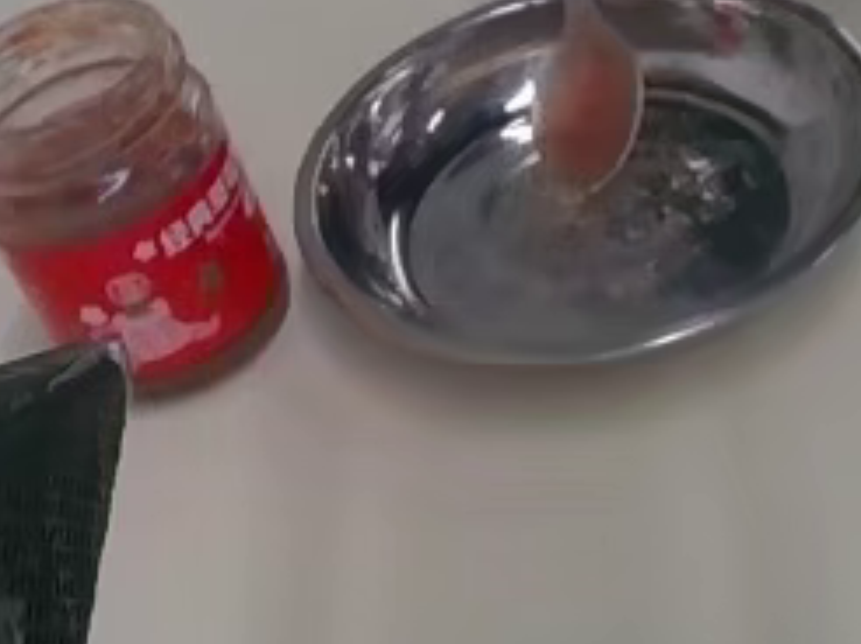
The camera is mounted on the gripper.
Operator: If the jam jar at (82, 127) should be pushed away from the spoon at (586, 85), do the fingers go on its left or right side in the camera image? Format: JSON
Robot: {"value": "right"}
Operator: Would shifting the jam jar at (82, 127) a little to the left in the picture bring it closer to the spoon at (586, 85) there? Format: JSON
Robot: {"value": "no"}
